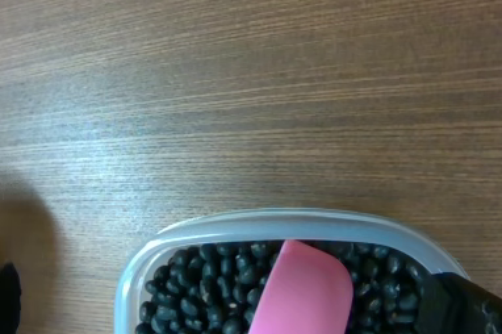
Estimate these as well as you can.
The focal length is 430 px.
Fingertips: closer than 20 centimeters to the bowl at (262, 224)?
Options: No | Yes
Yes
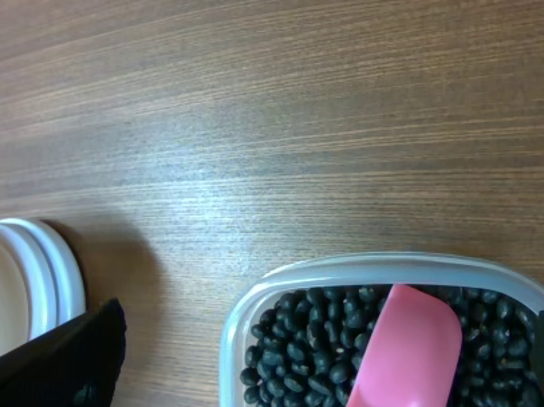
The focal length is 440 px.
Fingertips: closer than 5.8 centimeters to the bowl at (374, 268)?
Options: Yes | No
No
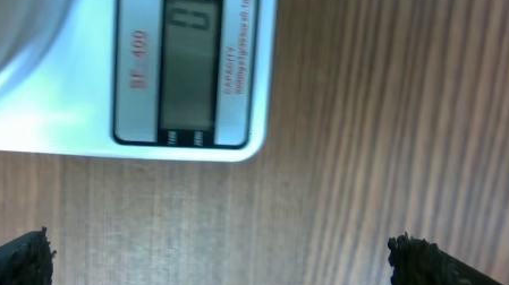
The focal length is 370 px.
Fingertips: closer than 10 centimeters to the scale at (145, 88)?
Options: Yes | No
Yes
